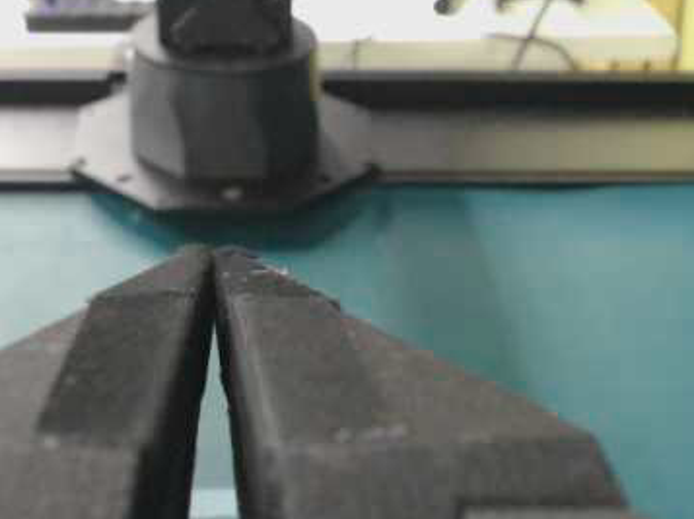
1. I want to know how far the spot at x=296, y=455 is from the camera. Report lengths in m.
Approximately 0.088 m.
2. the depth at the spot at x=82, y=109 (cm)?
Approximately 76.1 cm.
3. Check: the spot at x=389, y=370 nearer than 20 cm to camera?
Yes.
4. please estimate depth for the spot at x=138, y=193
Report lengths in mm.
Approximately 664 mm.
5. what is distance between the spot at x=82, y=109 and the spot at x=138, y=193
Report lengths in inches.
Approximately 4.9 in.
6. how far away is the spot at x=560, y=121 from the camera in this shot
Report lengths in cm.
Approximately 80.3 cm.
